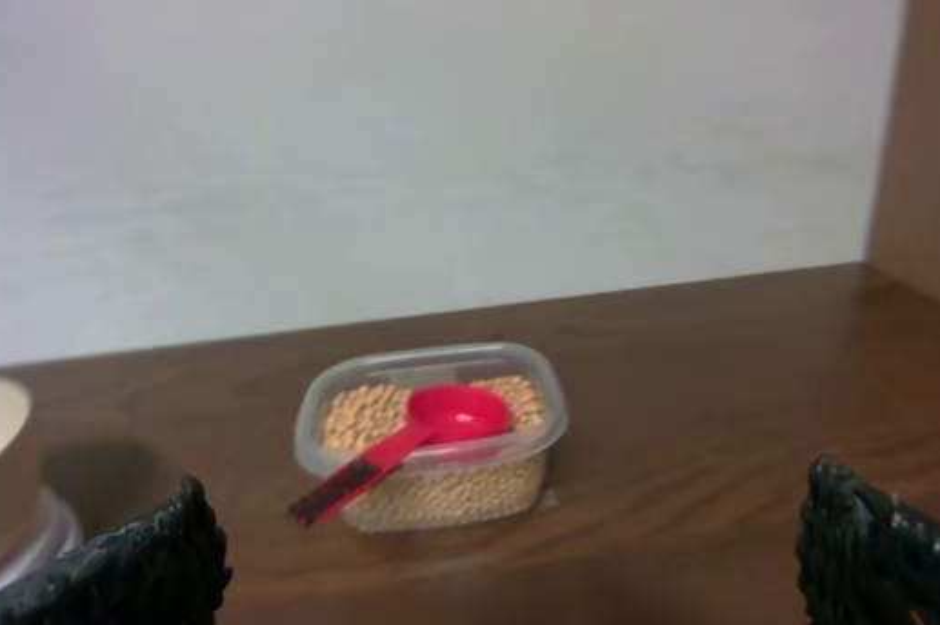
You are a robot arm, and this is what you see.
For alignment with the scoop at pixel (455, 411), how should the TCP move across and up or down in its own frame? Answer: left by 2.7 cm and down by 13.3 cm
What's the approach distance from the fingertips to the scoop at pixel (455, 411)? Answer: 24.4 cm
